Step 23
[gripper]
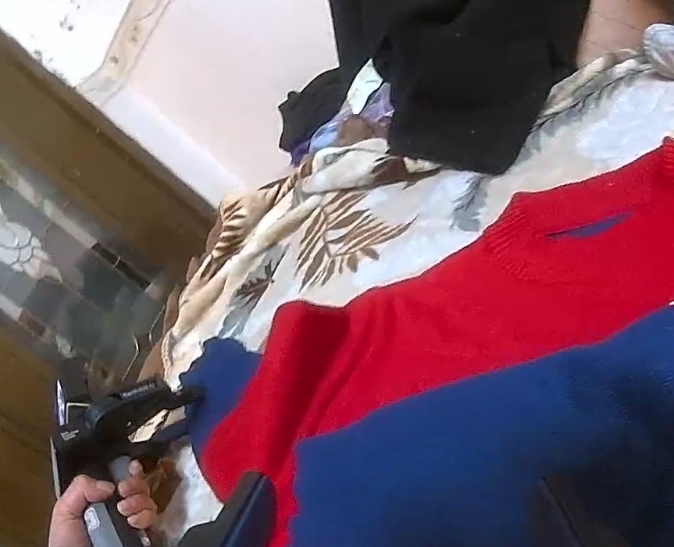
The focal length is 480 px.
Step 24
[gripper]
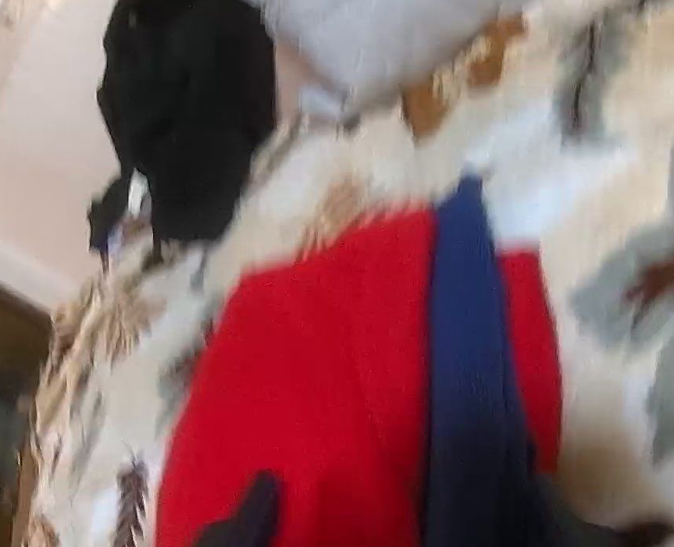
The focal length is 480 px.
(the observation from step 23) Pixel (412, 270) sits 37.0 cm from the camera.
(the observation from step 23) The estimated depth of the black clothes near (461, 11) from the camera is 40.1 cm.
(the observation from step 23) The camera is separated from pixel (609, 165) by 28.2 cm.
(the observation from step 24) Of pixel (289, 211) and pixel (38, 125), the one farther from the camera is pixel (38, 125).
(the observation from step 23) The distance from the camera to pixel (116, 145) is 117.6 cm.
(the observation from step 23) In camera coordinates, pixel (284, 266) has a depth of 54.4 cm.
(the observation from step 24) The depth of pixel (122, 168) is 86.8 cm.
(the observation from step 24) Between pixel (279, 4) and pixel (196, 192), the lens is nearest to pixel (279, 4).
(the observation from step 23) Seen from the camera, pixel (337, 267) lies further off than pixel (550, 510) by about 36.7 cm.
